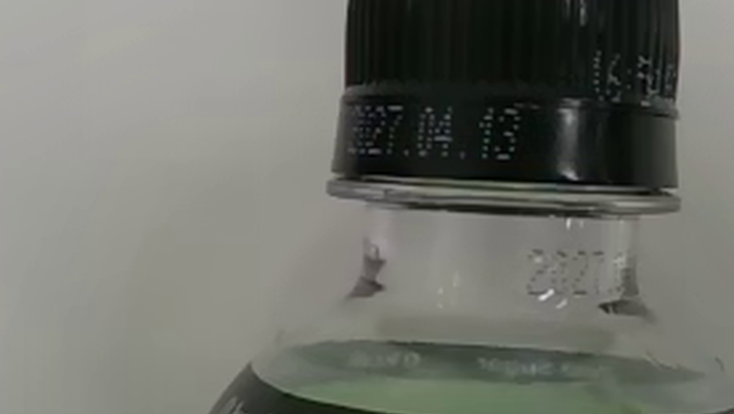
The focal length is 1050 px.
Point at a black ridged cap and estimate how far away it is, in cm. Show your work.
Pixel: (443, 54)
Edges: (347, 49), (675, 64)
Apparent span = sqrt((675 - 347)^2 + (64 - 49)^2) = 328 px
Real span: about 3.3 cm
Depth = focal length * real span / apparent span = 1050 * 3.3 / 328 = 10.6 cm
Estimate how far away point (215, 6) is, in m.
0.147
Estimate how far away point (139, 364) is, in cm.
15.4
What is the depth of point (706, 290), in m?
0.138
